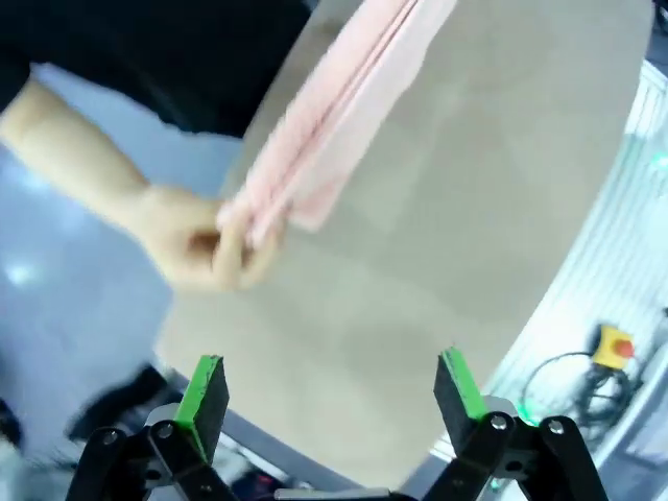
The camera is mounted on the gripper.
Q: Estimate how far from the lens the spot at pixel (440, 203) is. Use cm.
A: Around 59.5 cm.
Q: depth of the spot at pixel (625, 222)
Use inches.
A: Around 25.4 in.
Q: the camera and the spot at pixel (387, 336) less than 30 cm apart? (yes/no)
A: No.
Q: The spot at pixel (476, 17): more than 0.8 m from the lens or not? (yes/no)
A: No.
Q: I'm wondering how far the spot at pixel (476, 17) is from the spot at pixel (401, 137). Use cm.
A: Around 27.1 cm.
